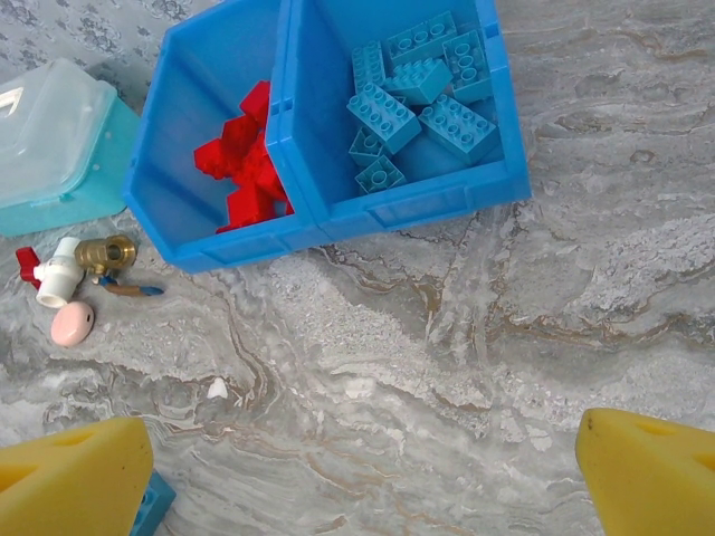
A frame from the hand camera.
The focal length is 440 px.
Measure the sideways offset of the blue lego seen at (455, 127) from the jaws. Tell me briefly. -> Roughly 78 mm right.
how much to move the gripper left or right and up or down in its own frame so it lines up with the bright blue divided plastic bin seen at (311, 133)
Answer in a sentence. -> Move 35 mm left and 25 mm up.
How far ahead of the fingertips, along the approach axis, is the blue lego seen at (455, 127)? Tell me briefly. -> 297 mm or so.
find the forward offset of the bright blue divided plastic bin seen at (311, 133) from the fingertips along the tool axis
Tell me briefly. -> 263 mm forward.
